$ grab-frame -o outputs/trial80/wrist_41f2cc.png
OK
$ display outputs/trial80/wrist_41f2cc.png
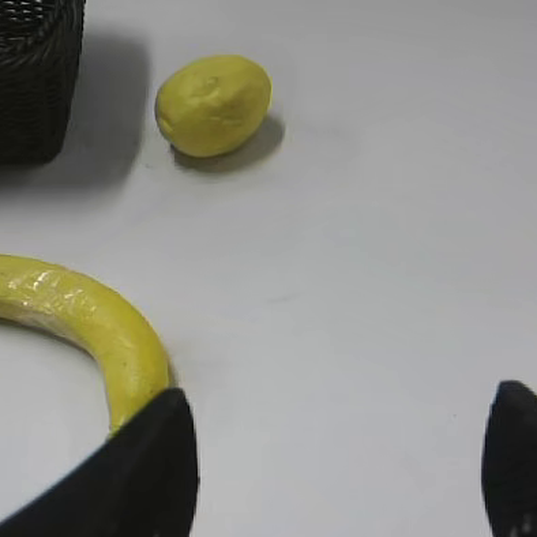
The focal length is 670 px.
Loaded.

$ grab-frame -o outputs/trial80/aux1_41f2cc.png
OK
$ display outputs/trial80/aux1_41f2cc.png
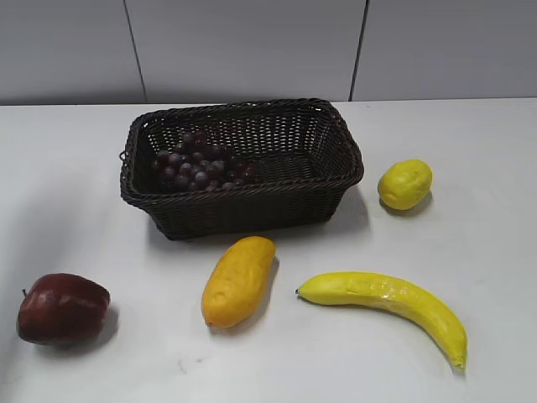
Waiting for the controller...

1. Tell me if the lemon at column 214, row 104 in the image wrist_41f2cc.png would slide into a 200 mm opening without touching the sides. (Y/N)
Y
